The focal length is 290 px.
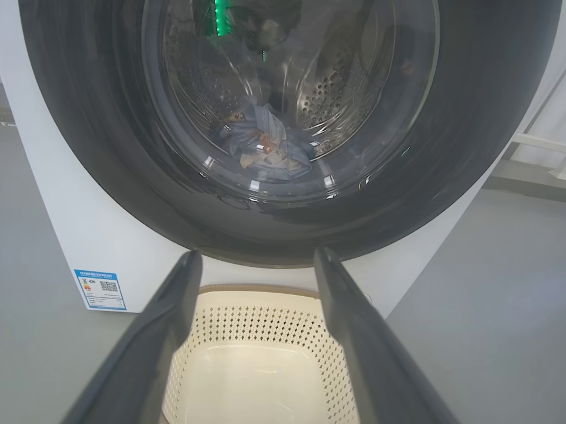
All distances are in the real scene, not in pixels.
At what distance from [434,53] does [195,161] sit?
0.27m

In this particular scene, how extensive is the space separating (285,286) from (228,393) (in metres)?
0.18

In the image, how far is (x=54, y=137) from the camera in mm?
294

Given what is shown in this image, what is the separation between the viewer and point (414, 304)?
67.6 centimetres

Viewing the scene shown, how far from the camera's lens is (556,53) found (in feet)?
0.94

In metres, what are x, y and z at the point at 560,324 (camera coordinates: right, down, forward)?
(0.699, 0.283, 0.736)

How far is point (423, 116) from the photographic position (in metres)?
0.31

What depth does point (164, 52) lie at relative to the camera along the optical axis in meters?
0.28

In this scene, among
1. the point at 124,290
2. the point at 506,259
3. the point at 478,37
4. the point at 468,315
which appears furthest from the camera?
the point at 506,259

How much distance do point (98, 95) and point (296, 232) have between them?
0.26 meters

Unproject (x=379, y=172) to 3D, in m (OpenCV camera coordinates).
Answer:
(0.117, -0.048, 0.353)

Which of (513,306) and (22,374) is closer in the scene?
(22,374)

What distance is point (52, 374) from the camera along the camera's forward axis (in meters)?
0.40

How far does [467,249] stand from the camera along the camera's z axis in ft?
2.99

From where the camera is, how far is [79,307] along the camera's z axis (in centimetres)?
48.7

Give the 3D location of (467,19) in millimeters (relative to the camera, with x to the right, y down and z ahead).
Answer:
(160, -167, 246)

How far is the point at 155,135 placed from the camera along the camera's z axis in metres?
0.31

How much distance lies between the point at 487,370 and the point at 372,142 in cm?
53.7

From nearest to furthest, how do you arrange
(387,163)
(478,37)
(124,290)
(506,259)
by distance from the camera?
1. (478,37)
2. (387,163)
3. (124,290)
4. (506,259)

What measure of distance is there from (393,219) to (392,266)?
5.49 inches

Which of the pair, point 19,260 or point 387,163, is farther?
point 19,260

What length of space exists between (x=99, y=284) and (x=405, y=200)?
471mm
